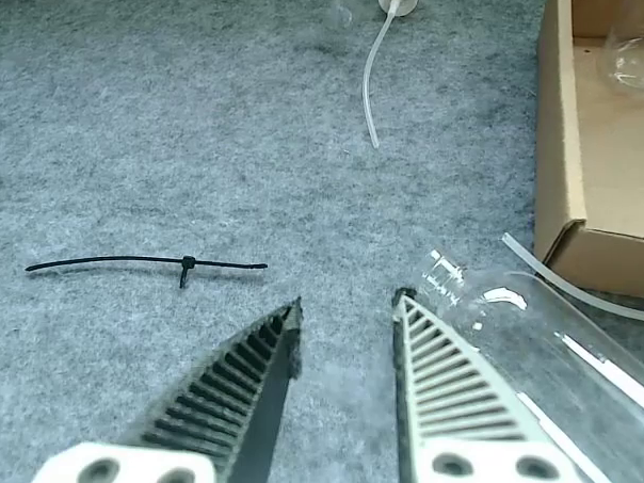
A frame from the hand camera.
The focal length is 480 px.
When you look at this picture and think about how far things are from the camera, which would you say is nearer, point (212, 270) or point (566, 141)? point (566, 141)
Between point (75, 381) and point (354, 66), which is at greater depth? point (354, 66)
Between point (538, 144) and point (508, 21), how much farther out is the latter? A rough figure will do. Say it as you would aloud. five centimetres
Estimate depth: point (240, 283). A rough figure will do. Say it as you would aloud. twenty centimetres
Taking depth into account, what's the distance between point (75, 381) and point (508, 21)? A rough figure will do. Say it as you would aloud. twenty-eight centimetres
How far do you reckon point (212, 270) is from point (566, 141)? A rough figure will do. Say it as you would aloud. fifteen centimetres
